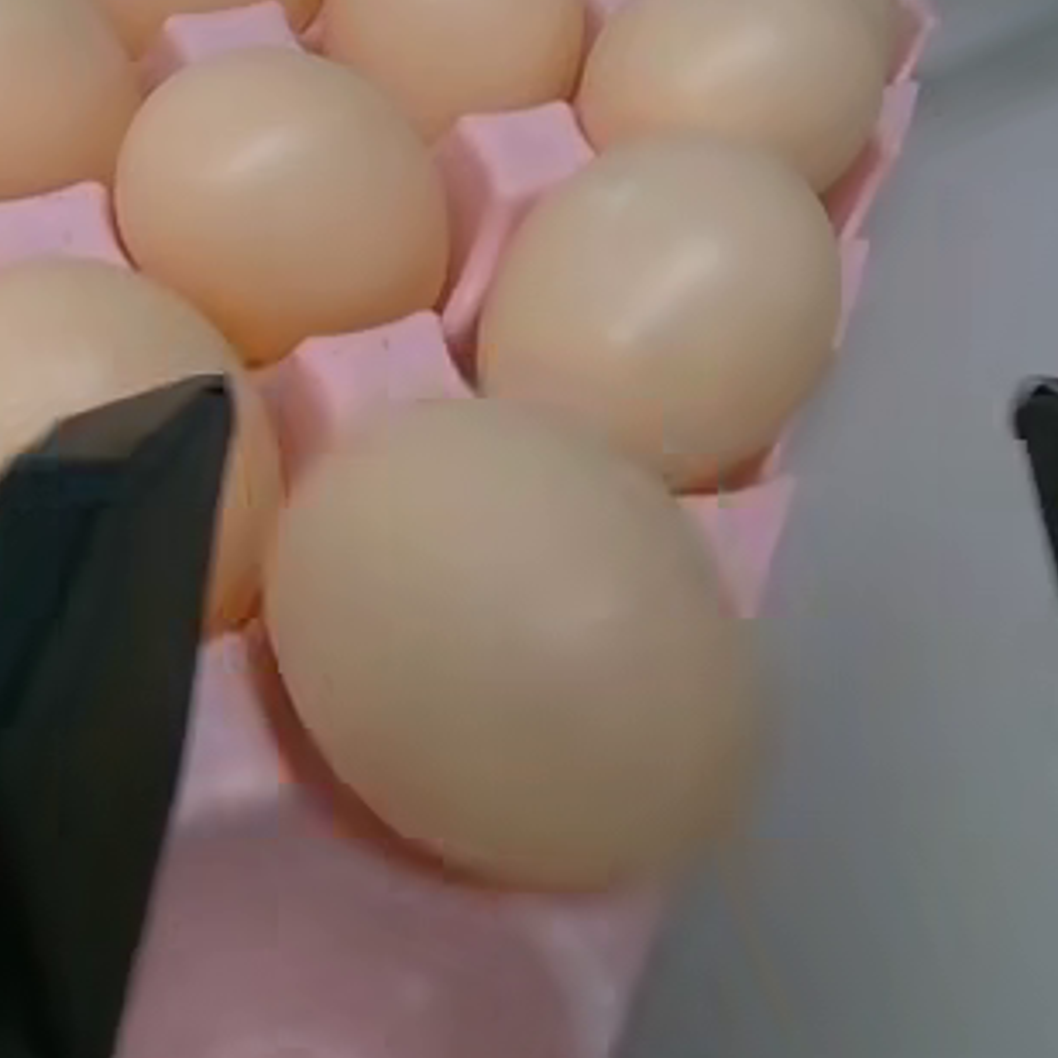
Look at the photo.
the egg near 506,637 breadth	5 centimeters
